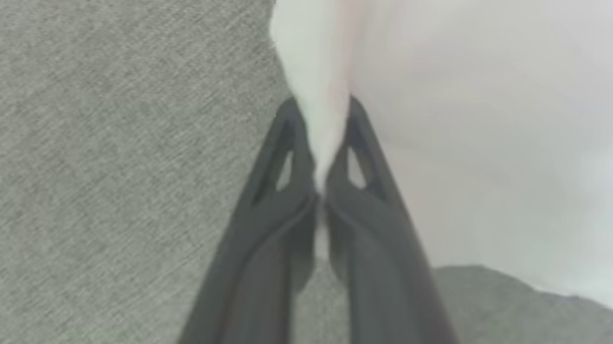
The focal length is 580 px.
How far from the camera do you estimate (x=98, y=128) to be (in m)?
0.158

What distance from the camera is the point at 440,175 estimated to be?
0.142 m

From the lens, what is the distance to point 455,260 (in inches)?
5.85

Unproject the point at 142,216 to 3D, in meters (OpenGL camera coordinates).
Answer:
(-0.043, -0.011, -0.160)

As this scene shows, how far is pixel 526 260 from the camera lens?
0.146 metres

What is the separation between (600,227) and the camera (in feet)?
0.453

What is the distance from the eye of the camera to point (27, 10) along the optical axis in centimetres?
15.8

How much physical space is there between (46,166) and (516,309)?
0.129 metres

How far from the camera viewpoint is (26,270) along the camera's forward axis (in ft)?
0.557

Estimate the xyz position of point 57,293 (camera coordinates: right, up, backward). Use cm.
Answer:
(-6.8, -3.2, -16.9)

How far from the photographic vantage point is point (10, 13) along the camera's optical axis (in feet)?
0.522

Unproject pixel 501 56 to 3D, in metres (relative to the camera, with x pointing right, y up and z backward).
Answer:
(0.046, 0.027, -0.131)

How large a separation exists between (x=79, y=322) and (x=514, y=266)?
4.59 inches

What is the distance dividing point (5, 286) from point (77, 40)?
0.072 m

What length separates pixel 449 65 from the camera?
13.4 cm
